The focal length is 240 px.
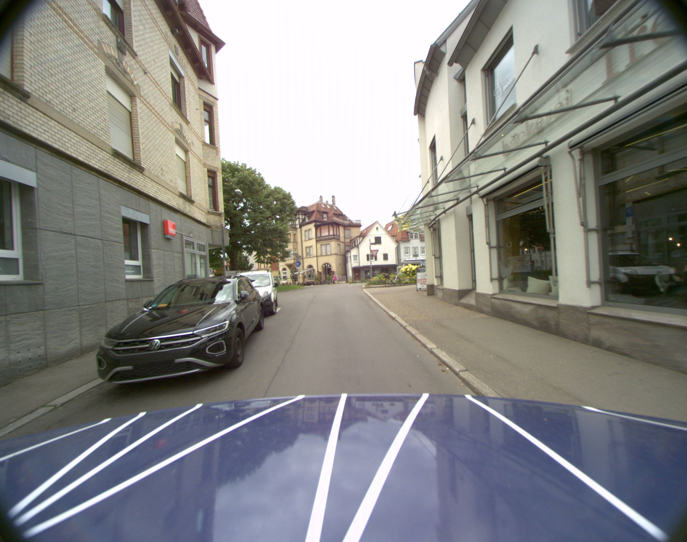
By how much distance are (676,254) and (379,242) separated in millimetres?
34235

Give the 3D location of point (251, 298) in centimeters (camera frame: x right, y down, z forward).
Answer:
(-237, 63, 613)

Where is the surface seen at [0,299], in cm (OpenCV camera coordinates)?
(-526, 39, 369)

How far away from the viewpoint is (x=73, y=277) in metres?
4.85

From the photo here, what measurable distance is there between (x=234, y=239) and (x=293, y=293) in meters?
7.53

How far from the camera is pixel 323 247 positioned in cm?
4379

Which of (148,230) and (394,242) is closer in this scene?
(148,230)

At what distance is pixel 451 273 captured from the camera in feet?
26.8

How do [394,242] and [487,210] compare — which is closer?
[487,210]

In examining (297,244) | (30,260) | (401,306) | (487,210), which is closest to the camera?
(30,260)

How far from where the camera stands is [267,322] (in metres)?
8.26

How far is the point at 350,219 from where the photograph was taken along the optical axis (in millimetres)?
51040

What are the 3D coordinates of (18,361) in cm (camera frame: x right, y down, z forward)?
(-522, 140, 386)

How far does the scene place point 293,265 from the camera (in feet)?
164

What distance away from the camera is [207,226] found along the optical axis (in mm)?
11813

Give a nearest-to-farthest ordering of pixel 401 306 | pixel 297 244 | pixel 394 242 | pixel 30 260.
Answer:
1. pixel 30 260
2. pixel 401 306
3. pixel 394 242
4. pixel 297 244

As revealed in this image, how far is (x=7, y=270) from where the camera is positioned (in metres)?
4.08

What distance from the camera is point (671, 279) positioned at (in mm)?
3340

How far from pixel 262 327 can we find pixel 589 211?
7.29 metres

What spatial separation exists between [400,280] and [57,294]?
718 inches

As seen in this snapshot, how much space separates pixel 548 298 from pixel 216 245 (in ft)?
42.3

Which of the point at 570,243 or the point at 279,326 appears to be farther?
the point at 279,326

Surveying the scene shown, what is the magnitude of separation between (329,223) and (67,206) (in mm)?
38629
